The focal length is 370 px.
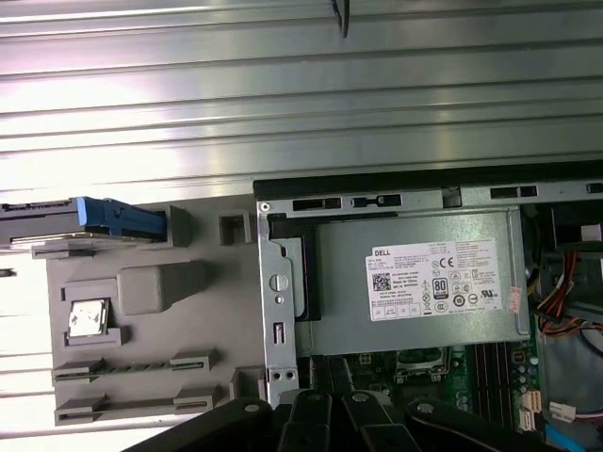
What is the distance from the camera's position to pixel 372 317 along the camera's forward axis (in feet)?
0.707

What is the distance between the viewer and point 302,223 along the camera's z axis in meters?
0.209

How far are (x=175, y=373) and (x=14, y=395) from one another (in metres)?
0.165

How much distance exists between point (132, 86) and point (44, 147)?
0.109m

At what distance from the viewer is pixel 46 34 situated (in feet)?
1.254

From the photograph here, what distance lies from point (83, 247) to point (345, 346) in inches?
10.25

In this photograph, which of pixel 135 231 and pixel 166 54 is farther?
pixel 166 54

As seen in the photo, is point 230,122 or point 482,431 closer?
point 482,431

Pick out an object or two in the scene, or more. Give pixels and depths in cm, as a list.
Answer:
- disk [105, 217]: 22.6 cm
- power supply [415, 283]: 21.6 cm
- grey side panel [142, 330]: 36.2 cm

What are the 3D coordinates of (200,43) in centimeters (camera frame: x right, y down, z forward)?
(-10.5, -19.4, 38.4)

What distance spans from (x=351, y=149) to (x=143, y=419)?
0.342m

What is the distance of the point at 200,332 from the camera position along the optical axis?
1.192 feet

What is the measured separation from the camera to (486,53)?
38.8cm

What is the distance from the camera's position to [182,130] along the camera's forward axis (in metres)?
0.380

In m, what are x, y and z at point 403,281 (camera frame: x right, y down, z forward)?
(0.059, 0.029, 0.216)

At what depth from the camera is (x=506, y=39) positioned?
389mm

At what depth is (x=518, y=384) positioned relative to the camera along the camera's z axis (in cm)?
34.8

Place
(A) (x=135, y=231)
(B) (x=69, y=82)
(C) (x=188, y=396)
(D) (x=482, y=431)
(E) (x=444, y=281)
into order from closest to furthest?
(D) (x=482, y=431), (E) (x=444, y=281), (A) (x=135, y=231), (C) (x=188, y=396), (B) (x=69, y=82)
